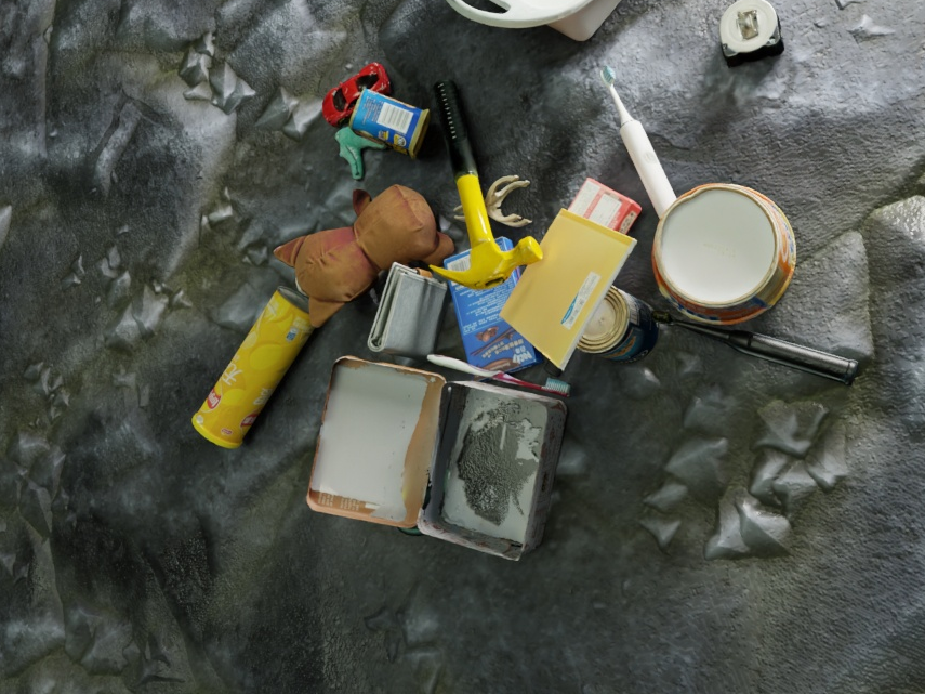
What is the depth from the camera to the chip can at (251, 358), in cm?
128.7
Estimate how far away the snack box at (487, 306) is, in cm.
117.3
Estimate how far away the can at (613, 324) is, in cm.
106.1
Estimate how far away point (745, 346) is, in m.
1.008
